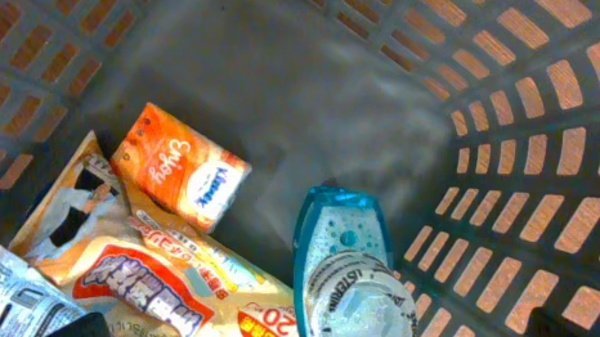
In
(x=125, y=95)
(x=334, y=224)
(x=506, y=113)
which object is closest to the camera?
(x=334, y=224)

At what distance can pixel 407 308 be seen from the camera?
11.7 cm

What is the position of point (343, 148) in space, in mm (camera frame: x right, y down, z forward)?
(30, -14, 294)

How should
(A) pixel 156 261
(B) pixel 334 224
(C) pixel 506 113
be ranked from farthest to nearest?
(A) pixel 156 261, (C) pixel 506 113, (B) pixel 334 224

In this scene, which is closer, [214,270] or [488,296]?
[488,296]

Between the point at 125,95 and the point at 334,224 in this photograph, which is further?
the point at 125,95

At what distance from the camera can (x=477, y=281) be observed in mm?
192

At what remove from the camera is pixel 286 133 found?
293mm

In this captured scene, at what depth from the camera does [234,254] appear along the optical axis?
27.0cm

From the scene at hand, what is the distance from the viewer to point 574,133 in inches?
7.02

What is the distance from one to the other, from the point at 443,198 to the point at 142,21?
229mm

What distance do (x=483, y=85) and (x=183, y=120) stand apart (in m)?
0.19

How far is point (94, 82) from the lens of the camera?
0.28m

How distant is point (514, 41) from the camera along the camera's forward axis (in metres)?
0.19

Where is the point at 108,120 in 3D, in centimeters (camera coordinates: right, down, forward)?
(-12.8, -3.2, 28.9)

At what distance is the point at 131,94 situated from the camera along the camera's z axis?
0.29 m

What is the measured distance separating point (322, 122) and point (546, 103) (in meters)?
0.14

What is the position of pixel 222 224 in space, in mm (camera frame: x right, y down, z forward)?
(-53, 39, 289)

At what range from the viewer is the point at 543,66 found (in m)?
0.19

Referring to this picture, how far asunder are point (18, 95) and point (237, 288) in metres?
0.16

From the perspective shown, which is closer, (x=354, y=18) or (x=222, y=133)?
(x=354, y=18)

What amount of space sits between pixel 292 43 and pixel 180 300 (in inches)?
7.19

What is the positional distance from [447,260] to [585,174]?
0.280 ft
